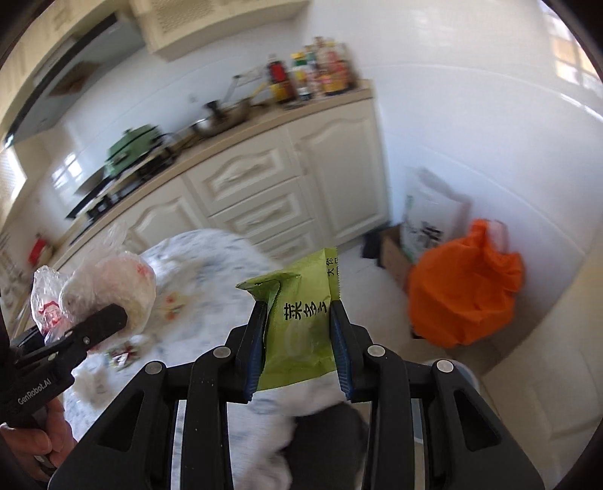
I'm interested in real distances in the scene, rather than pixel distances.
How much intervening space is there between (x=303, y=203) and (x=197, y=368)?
3.143 feet

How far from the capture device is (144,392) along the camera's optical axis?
4.9 centimetres

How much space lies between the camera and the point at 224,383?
0.209 feet

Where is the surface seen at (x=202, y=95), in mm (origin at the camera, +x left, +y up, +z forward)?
(520, 852, 1030)

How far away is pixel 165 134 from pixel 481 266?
138.5 centimetres

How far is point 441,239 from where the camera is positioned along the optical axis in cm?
65.4

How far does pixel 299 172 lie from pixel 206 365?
0.898 metres

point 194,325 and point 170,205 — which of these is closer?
point 194,325

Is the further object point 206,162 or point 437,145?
point 206,162

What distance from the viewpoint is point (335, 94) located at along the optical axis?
78.7cm

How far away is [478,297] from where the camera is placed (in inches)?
19.23

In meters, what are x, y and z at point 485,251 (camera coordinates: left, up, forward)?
(-0.520, -0.011, 0.480)

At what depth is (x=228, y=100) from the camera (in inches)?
42.84

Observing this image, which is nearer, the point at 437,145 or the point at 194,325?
the point at 194,325

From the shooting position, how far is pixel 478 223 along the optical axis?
20.03 inches

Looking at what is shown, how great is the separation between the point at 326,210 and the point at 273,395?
0.928 meters

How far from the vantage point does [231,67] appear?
0.975 meters

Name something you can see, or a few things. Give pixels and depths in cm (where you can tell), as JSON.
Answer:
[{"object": "green packet", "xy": [301, 320]}, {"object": "kitchen worktop", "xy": [264, 120], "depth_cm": 75.7}]
